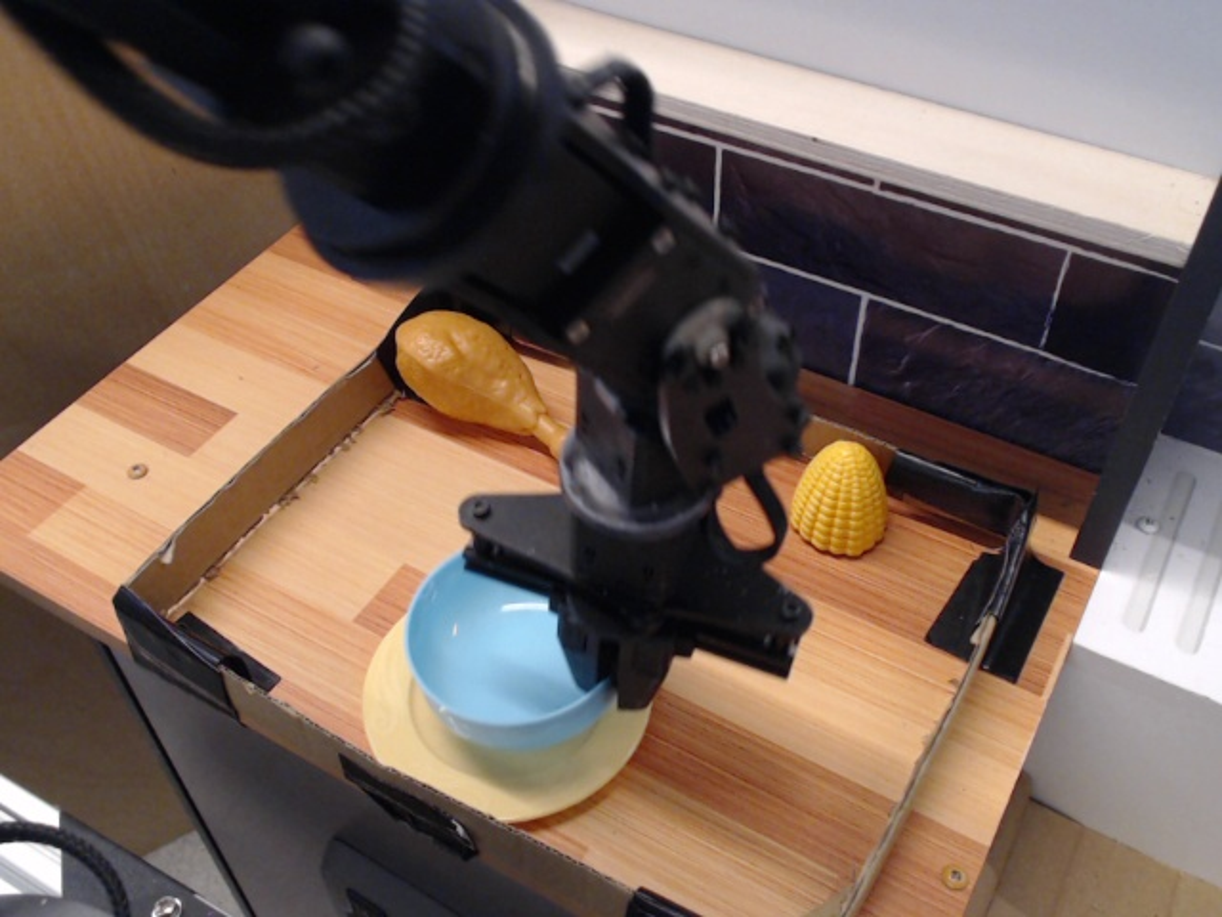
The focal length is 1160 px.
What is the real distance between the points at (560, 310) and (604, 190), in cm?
2.5
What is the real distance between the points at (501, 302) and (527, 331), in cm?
0.7
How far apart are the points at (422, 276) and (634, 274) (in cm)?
4.9
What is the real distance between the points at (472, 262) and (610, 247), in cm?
4.3
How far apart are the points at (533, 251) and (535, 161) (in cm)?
3.1
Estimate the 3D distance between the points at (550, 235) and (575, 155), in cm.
1.5
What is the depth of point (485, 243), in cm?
16.7
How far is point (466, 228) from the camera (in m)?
0.17
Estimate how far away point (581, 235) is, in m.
0.20
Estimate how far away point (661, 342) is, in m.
0.23
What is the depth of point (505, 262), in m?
0.19
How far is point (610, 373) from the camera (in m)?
0.23
